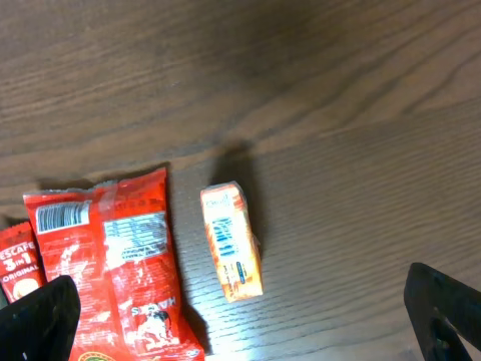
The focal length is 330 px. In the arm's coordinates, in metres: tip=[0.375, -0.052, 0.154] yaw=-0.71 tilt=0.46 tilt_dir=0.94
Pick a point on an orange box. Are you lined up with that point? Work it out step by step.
Orange box: pixel (228, 232)
Where the gripper would land: (240, 239)
Offset right in the picture ≈ -0.007 m
Offset up in the picture ≈ 0.005 m
Picture right, in the arm's axes = (cos(yaw), sin(yaw)) = (cos(-0.71), sin(-0.71)) = (0.758, -0.652)
Picture up, in the arm's axes = (-sin(yaw), cos(yaw)) = (0.652, 0.758)
Move = offset right * picture right + offset up * picture up = -0.007 * (0.758, -0.652) + 0.005 * (0.652, 0.758) = (-0.002, 0.008) m
Target = tip + move = (0.375, -0.052) + (-0.002, 0.008) = (0.373, -0.044) m
Length of the move = sqrt((-0.002)^2 + 0.008^2) = 0.008 m
Lined up (within 0.02 m)? 0.008 < 0.02, so yes
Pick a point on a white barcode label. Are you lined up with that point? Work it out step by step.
White barcode label: pixel (61, 216)
Where the gripper would land: (240, 239)
Offset right in the picture ≈ -0.130 m
Offset up in the picture ≈ 0.011 m
Picture right, in the arm's axes = (cos(yaw), sin(yaw)) = (cos(-0.71), sin(-0.71)) = (0.758, -0.652)
Picture up, in the arm's axes = (-sin(yaw), cos(yaw)) = (0.652, 0.758)
Move = offset right * picture right + offset up * picture up = -0.130 * (0.758, -0.652) + 0.011 * (0.652, 0.758) = (-0.091, 0.093) m
Target = tip + move = (0.375, -0.052) + (-0.091, 0.093) = (0.284, 0.041) m
Length of the move = sqrt((-0.091)^2 + 0.093^2) = 0.130 m
Lined up (within 0.02 m)? 0.130 >= 0.02, so no
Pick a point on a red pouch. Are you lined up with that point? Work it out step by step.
Red pouch: pixel (8, 245)
Where the gripper would land: (240, 239)
Offset right in the picture ≈ -0.174 m
Offset up in the picture ≈ -0.012 m
Picture right, in the arm's axes = (cos(yaw), sin(yaw)) = (cos(-0.71), sin(-0.71)) = (0.758, -0.652)
Picture up, in the arm's axes = (-sin(yaw), cos(yaw)) = (0.652, 0.758)
Move = offset right * picture right + offset up * picture up = -0.174 * (0.758, -0.652) + (-0.012) * (0.652, 0.758) = (-0.140, 0.104) m
Target = tip + move = (0.375, -0.052) + (-0.140, 0.104) = (0.235, 0.052) m
Length of the move = sqrt((-0.140)^2 + 0.104^2) = 0.174 m
Lined up (within 0.02 m)? 0.174 >= 0.02, so no
